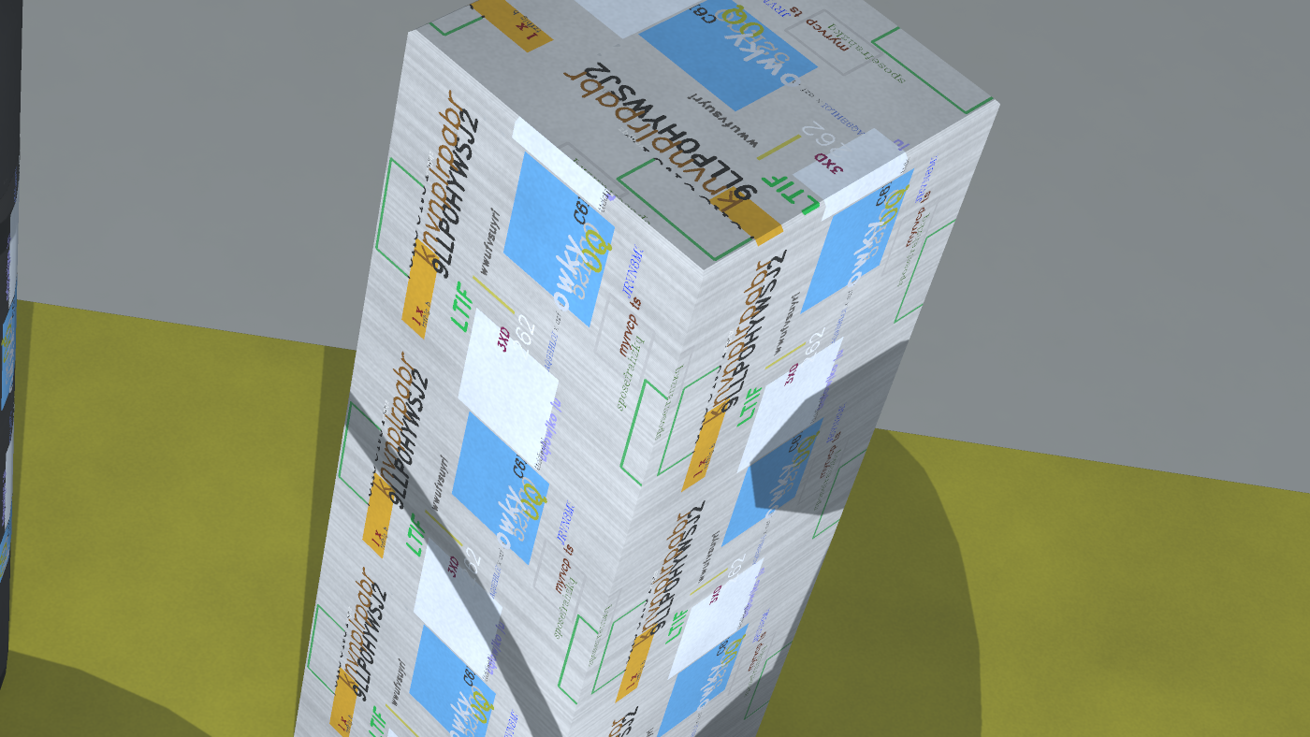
Judging by eye, pixel column 316, row 650 is 52.4 cm from the camera.
Checking pixel column 869, row 105 against pixel column 881, row 541, the farther from the camera turns out to be pixel column 881, row 541.
Comparing pixel column 1057, row 366 and pixel column 491, row 333, the smaller distance from the camera belongs to pixel column 491, row 333.
The camera depth at pixel column 51, row 194 is 161.5 cm.
Pixel column 51, row 194 and pixel column 491, row 333 sit about 124.3 cm from each other.
In the real scene, pixel column 869, row 105 and pixel column 881, row 541 are separated by 22.6 cm, point to point.
Measured from the camera, pixel column 718, row 577 is 47.3 cm away.
